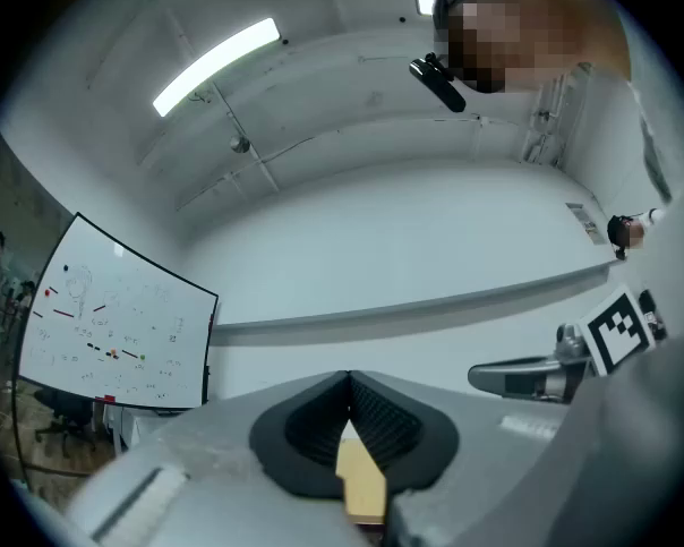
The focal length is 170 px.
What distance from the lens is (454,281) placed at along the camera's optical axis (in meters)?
0.86

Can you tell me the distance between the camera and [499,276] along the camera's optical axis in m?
0.79

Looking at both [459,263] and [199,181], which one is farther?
[199,181]

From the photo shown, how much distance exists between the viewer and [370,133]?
134.2 cm

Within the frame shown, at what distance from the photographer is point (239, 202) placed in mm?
1905

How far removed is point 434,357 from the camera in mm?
822

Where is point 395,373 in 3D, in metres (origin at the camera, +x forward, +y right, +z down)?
(0.841, 0.302, 0.556)

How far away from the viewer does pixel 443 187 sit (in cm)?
124.0

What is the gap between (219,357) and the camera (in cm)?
116.6

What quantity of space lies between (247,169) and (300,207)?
80.1 centimetres

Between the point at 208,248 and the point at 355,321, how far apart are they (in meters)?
1.86

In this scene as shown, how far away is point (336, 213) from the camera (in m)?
1.36

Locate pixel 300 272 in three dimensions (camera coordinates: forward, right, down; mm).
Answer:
(1160, -286, -9)

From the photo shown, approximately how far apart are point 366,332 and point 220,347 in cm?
124.5

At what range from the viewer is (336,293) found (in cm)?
101.0

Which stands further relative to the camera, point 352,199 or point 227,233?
point 227,233

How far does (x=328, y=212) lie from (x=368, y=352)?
1.12m

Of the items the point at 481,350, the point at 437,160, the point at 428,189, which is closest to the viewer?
the point at 481,350

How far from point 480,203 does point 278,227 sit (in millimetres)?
1722

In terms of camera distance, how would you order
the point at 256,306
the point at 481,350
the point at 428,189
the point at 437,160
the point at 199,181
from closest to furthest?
the point at 481,350, the point at 256,306, the point at 428,189, the point at 437,160, the point at 199,181

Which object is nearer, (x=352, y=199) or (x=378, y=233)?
(x=378, y=233)

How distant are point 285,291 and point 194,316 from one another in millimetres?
711

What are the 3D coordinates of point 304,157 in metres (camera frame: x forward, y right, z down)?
(1.531, -0.381, -1.172)
